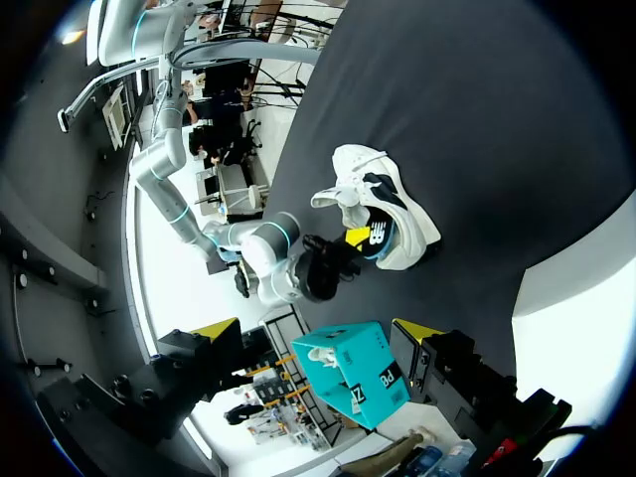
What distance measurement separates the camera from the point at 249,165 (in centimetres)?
380.9

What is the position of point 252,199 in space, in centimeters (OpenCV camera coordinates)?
(-84.8, -59.3, 268.3)

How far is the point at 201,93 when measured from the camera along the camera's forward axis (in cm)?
289.0

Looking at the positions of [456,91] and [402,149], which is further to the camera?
[402,149]

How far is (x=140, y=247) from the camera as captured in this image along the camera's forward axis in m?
2.66

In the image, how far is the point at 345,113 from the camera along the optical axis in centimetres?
42.4

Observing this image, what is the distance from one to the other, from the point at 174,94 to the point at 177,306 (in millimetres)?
3097

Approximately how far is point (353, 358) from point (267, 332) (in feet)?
7.87

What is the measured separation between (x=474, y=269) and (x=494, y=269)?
0.125 ft

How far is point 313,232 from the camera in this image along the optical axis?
0.71 m

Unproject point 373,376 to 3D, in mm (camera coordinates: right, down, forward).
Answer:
(146, 340, 448)

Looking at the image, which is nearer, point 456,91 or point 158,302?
point 456,91

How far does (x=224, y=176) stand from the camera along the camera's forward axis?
349.7 cm

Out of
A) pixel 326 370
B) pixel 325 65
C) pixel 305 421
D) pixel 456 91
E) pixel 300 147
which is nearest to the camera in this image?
pixel 456 91

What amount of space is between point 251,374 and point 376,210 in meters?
2.33

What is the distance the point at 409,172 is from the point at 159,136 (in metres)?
0.70

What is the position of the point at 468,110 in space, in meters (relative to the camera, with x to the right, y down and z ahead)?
(0.226, -0.197, 0.201)

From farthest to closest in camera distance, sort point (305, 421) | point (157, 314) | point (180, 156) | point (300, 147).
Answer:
point (157, 314), point (305, 421), point (300, 147), point (180, 156)

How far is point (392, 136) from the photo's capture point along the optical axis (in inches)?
13.52

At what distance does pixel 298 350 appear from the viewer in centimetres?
78.3

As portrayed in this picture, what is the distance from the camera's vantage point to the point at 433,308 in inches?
14.13

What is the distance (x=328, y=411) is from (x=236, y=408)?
1788 millimetres

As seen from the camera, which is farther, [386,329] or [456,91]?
[386,329]
